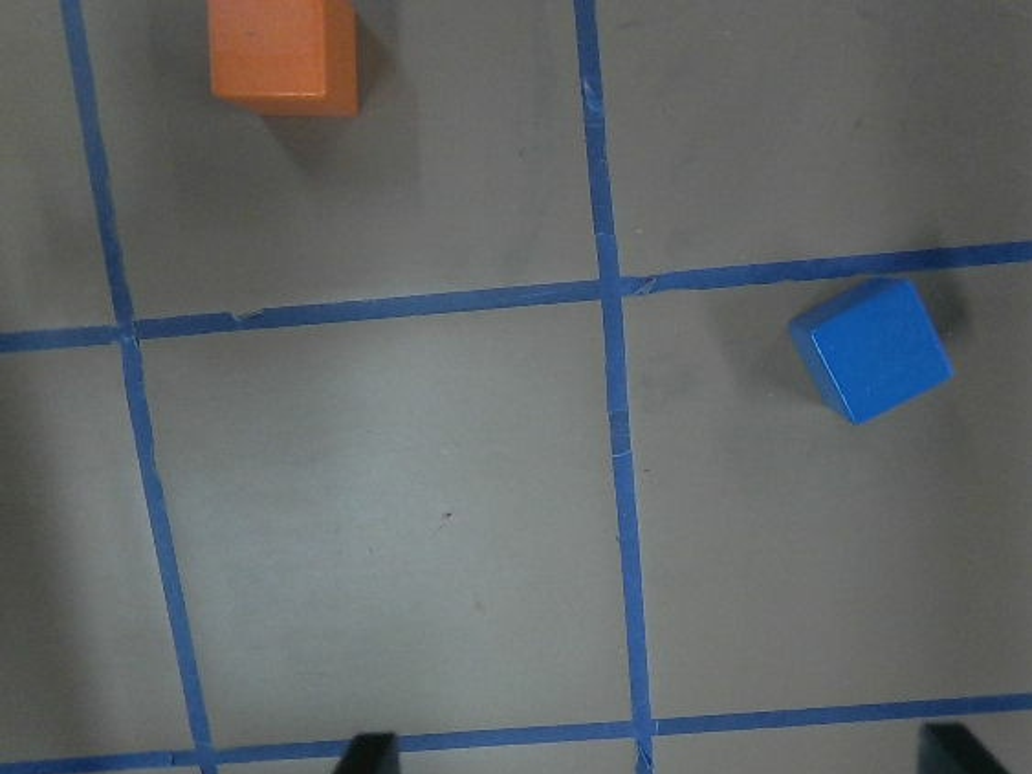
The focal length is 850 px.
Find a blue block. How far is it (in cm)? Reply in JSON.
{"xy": [869, 347], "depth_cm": 37.3}
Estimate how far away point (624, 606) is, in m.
0.451
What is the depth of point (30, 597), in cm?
45.6
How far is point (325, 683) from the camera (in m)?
0.463
